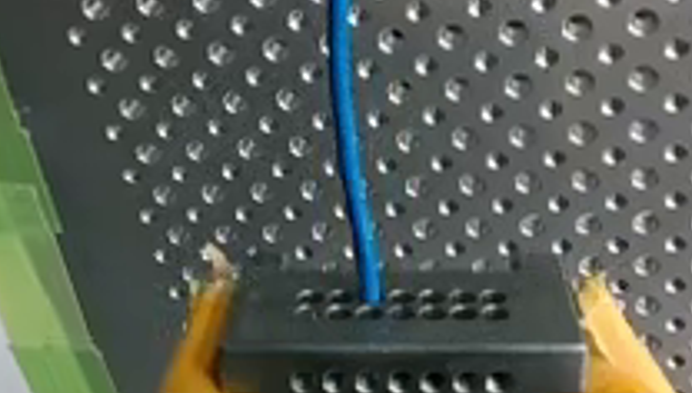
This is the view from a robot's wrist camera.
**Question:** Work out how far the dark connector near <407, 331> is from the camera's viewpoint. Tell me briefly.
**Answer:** 11.6 cm or so.

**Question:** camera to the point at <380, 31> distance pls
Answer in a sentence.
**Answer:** The point at <380, 31> sits about 32.8 cm away.

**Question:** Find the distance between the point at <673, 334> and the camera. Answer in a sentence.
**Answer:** I'd say 38.5 cm.

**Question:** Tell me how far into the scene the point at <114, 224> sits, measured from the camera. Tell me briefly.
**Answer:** Estimated at 40.5 cm.

